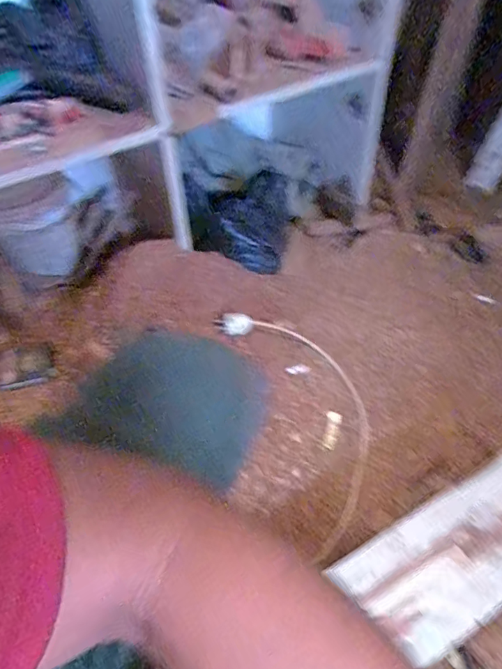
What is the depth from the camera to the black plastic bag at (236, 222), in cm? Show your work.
Opposite edges: (189, 219), (288, 219)
Physical size across the view ≈ 19.3 cm
Size in pixels = 288 - 189 = 99 px
Focal length ≈ 460 px
Depth = focal length · physical size / size in pixels = 460 · 19.3 / 99 = 89.7 cm
